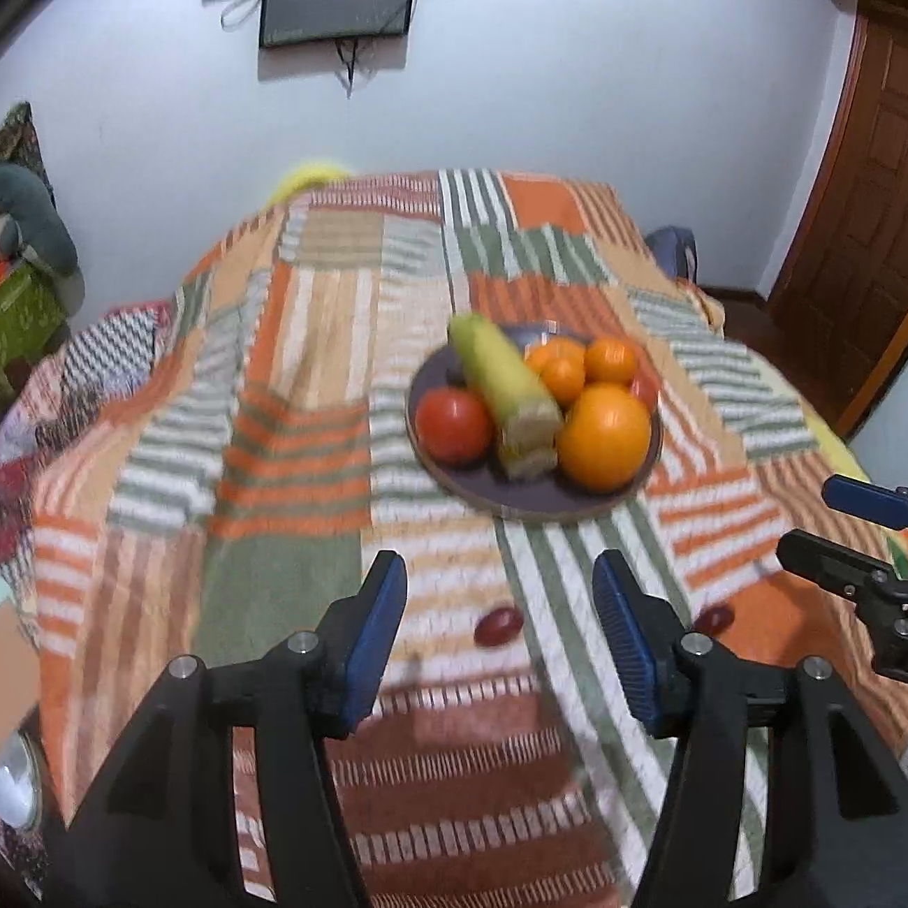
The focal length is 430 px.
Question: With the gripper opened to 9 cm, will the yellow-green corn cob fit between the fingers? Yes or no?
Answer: yes

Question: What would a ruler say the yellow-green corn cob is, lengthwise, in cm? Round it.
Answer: 12

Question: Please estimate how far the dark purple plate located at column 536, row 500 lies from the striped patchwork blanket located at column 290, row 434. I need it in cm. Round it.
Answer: 19

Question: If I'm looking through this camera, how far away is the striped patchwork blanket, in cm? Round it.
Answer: 30

